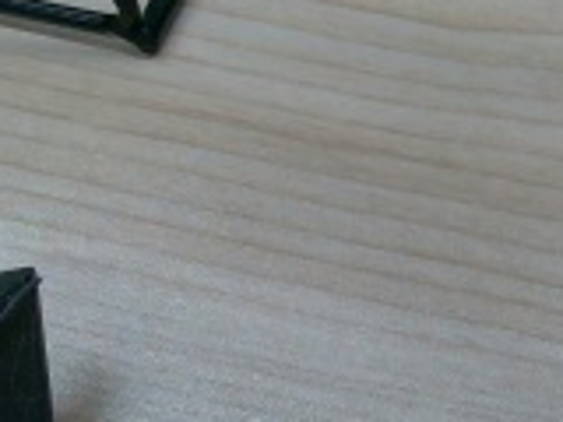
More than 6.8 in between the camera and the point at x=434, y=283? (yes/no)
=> no
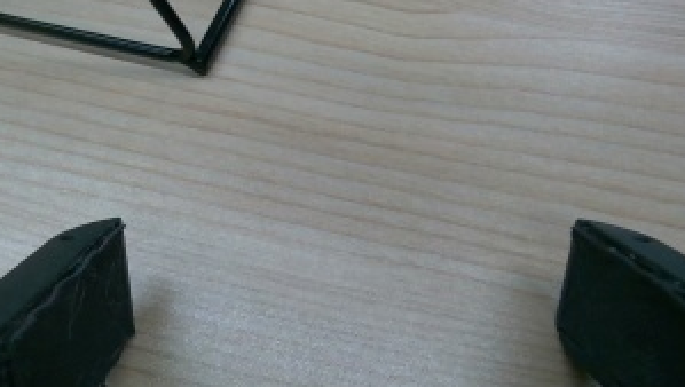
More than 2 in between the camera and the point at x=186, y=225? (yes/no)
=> yes
